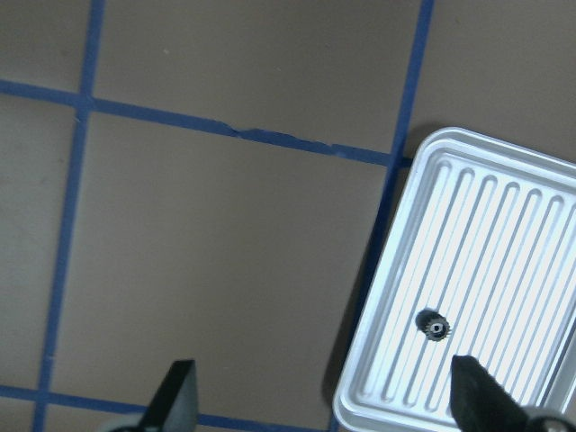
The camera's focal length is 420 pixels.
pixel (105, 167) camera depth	12.5in.
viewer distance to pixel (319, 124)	12.7in.
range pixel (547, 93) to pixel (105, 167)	13.8in.
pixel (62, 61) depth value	12.0in.
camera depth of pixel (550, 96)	13.0in.
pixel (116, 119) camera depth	12.3in.
